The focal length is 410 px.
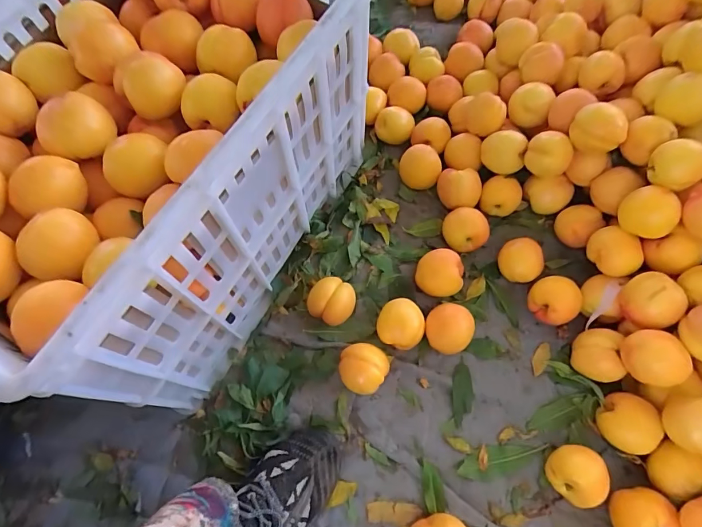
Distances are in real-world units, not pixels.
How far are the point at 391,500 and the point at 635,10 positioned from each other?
77.2cm

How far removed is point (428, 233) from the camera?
62.0 centimetres

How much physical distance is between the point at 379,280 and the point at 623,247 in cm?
31.2

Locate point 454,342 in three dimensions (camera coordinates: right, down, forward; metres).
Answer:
(0.132, 0.101, 0.524)

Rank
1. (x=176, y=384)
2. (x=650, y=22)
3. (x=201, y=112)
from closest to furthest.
(x=201, y=112) < (x=176, y=384) < (x=650, y=22)

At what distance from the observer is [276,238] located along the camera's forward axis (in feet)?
1.746

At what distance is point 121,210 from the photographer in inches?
16.15

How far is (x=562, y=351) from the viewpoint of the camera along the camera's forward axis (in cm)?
54.6

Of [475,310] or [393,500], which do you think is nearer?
[393,500]

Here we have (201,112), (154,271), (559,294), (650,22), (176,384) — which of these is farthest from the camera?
(650,22)

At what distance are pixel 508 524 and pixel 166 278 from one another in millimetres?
463

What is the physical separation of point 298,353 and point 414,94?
459 millimetres

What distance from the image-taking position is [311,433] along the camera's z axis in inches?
19.27

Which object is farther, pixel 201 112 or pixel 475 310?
pixel 475 310

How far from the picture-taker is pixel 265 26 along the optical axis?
484 mm

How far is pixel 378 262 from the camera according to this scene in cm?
60.5

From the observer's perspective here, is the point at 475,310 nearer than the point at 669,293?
No

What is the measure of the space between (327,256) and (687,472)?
49.0cm

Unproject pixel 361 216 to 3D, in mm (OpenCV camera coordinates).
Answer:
(16, -73, 631)

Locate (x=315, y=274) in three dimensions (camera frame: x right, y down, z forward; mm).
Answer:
(-53, 16, 603)

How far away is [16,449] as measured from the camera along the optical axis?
0.509 metres

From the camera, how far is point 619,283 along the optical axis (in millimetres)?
523

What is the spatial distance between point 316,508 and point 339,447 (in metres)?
0.073
